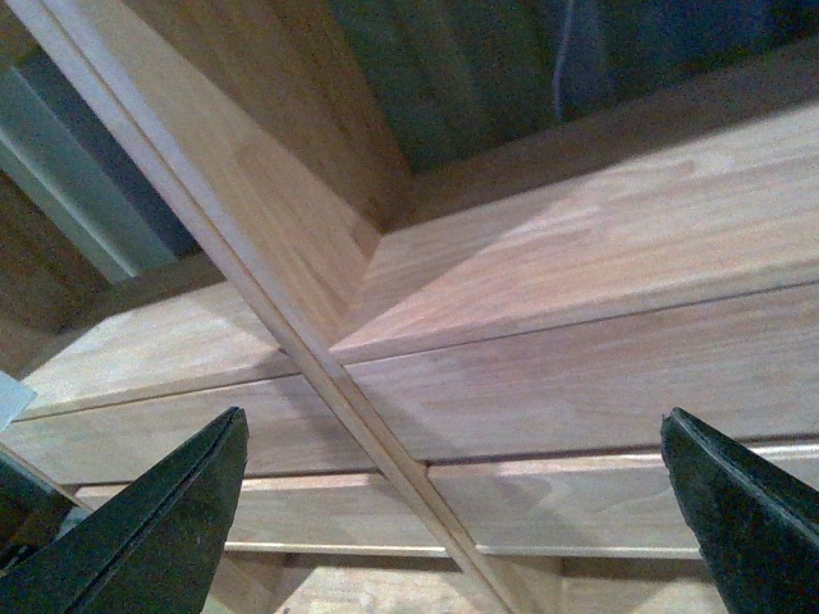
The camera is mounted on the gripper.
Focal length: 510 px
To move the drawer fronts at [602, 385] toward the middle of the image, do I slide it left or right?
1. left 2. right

1

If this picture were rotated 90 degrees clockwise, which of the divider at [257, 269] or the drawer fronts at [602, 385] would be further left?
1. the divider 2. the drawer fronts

2

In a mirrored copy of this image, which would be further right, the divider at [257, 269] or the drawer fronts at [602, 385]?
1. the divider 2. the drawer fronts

1

